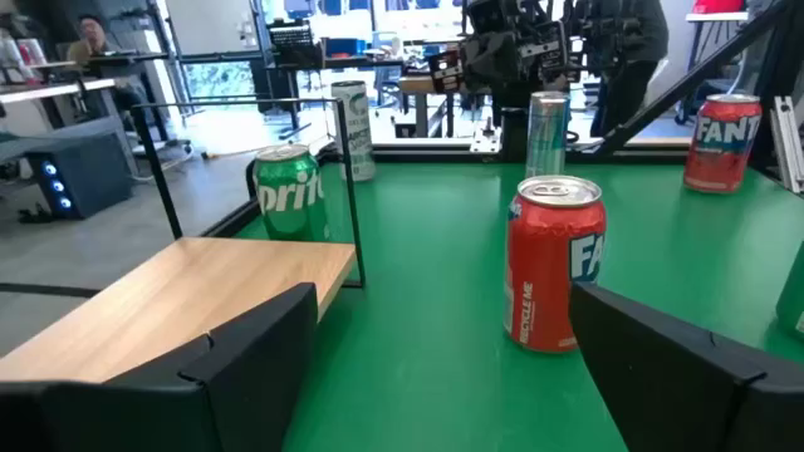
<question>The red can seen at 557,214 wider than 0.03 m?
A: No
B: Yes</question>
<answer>B: Yes</answer>
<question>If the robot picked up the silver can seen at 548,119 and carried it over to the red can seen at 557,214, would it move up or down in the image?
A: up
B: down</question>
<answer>B: down</answer>
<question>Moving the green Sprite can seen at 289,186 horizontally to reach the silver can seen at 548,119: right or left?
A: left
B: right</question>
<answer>B: right</answer>
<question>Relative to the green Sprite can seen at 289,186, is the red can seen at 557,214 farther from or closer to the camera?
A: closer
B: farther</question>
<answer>A: closer</answer>
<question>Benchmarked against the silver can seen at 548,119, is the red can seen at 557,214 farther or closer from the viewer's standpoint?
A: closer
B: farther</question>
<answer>A: closer</answer>
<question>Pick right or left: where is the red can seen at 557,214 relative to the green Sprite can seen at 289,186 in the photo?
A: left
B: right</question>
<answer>B: right</answer>
